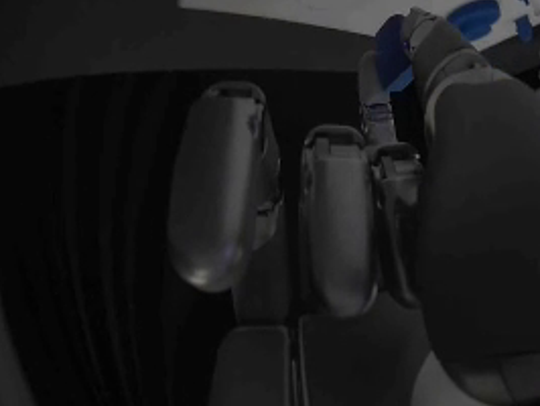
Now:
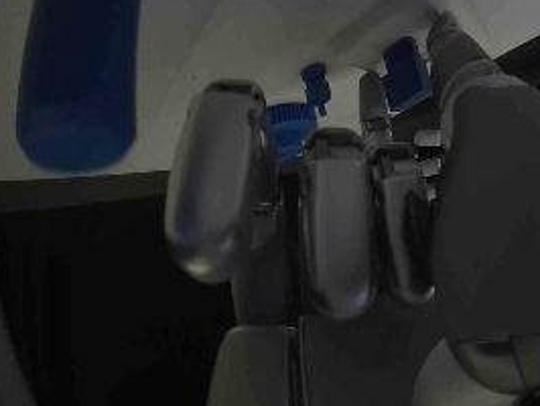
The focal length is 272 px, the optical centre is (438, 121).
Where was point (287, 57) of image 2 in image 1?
out of view
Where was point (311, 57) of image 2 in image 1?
out of view
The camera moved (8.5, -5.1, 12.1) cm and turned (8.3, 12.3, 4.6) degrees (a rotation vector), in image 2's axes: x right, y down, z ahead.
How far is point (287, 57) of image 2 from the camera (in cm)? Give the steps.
Match in image 1: out of view, so can't triangulate
Estimated depth ~ 11.9 cm
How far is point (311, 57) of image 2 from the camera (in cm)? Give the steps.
Match in image 1: out of view, so can't triangulate
Estimated depth ~ 12.9 cm
